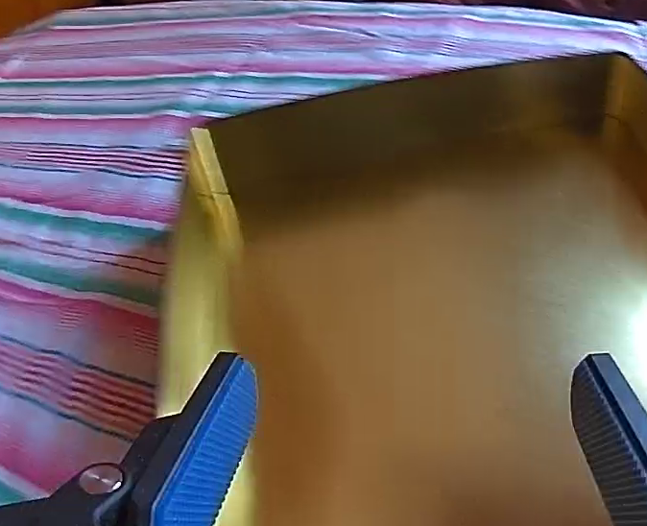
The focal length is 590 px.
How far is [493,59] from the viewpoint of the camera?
432mm

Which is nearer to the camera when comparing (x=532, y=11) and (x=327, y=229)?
(x=327, y=229)

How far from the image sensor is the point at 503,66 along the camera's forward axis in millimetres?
326

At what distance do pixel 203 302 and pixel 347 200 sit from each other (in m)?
0.11

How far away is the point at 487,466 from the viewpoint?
0.721 ft

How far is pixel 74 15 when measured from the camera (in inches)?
26.25

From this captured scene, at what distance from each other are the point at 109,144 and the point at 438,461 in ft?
1.12

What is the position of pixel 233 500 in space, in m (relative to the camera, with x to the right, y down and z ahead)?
(-0.039, 0.097, 0.227)

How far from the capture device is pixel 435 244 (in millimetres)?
307

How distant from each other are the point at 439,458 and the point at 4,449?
0.21 metres

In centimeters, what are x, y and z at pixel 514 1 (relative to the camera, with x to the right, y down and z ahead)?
(19.9, -28.0, 56.3)

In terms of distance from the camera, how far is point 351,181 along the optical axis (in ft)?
1.15

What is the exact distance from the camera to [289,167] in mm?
358

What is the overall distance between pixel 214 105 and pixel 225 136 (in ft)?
0.40

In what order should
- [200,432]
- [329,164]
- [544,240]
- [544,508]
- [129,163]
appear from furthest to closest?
1. [129,163]
2. [329,164]
3. [544,240]
4. [544,508]
5. [200,432]

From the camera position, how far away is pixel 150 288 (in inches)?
12.58

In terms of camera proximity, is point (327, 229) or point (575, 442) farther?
point (327, 229)
